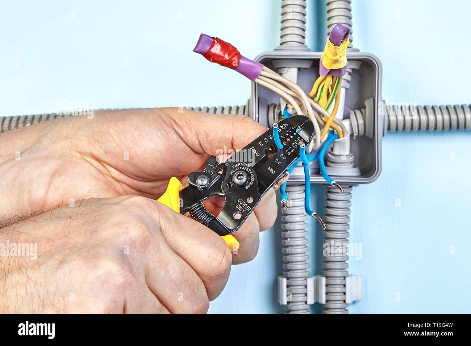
In camera coordinates, the red electrical tape at 223,53 has a depth of 405 mm.
The segment joining the red electrical tape at 223,53 and the blue electrical wire at 308,187 has a length of 116 mm.
Looking through the camera, the wire stripper tool is about 390 mm away.
Measured from the camera, the spot at pixel 144,177 is 459 mm away.
Seen from the camera, the blue electrical wire at 308,187 lies at a depth of 427 mm.
